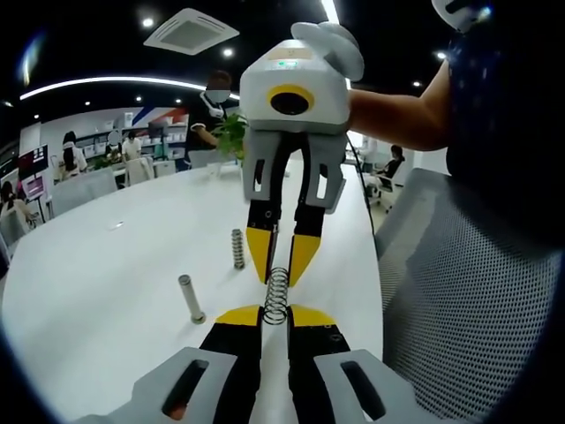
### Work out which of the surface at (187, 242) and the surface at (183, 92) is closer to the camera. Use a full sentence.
Looking at the surface at (187, 242) and the surface at (183, 92), the camera sits closer to the surface at (187, 242).

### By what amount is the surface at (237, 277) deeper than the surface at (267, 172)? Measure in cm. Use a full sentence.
The surface at (237, 277) is farther from the camera than the surface at (267, 172) by 9.2 cm.

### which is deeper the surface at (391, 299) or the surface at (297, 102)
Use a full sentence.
Ranking the surface at (391, 299) and the surface at (297, 102) by depth, the farther comes out as the surface at (391, 299).

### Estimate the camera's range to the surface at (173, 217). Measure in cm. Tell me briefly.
The surface at (173, 217) is at a depth of 41.8 cm.

